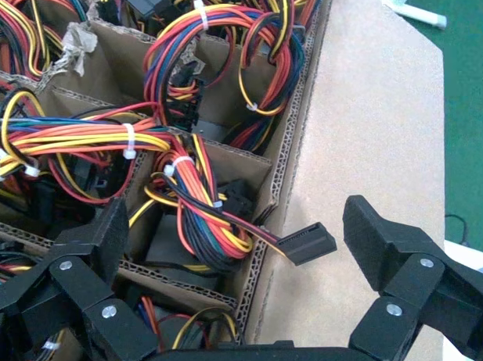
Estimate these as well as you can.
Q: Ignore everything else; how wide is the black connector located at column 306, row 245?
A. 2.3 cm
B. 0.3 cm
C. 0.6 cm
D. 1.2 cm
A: A. 2.3 cm
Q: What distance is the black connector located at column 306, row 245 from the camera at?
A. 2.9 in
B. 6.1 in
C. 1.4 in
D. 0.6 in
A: B. 6.1 in
